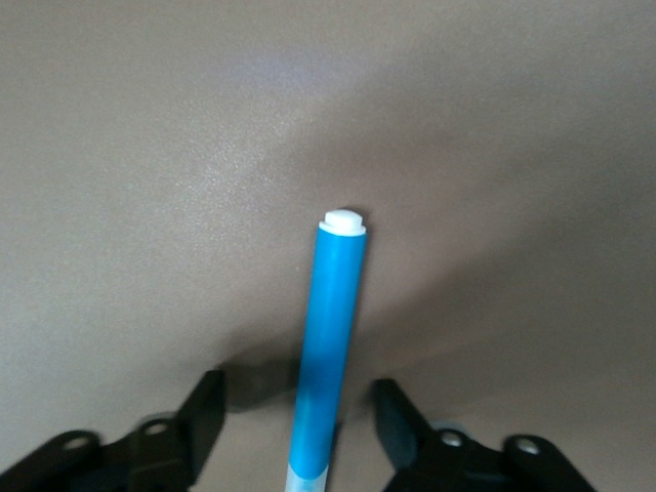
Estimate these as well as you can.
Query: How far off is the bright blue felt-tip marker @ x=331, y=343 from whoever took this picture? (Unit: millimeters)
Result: 133 millimeters
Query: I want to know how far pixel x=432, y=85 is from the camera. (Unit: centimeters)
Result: 12.1 centimeters
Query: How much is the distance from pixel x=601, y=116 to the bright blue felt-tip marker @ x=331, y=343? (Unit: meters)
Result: 0.109 meters
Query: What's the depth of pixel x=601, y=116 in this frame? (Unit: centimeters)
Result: 11.7 centimeters
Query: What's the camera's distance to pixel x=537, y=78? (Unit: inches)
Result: 4.6 inches
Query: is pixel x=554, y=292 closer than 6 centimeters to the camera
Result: No
